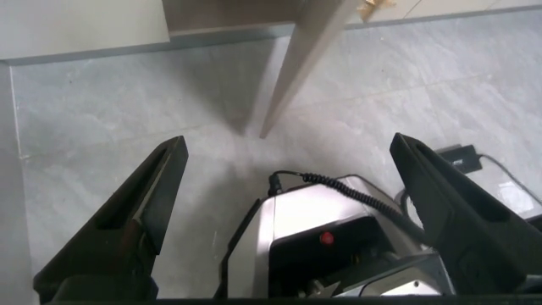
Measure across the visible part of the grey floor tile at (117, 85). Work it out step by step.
True size ≈ 26.4 cm
Endpoints: (114, 56), (123, 138)
Apparent size = √((123 - 114)² + (138 - 56)²) = 82 px
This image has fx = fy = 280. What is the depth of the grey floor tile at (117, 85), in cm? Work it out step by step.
Depth = focal length · true size / apparent size = 280 · 26.4 / 82 = 90.1 cm
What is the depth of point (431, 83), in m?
1.143
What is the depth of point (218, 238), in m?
0.832
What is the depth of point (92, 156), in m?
0.794
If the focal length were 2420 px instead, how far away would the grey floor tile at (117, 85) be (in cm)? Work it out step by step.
Depth = focal length · true size / apparent size = 2420 · 26.4 / 82 = 779.1 cm
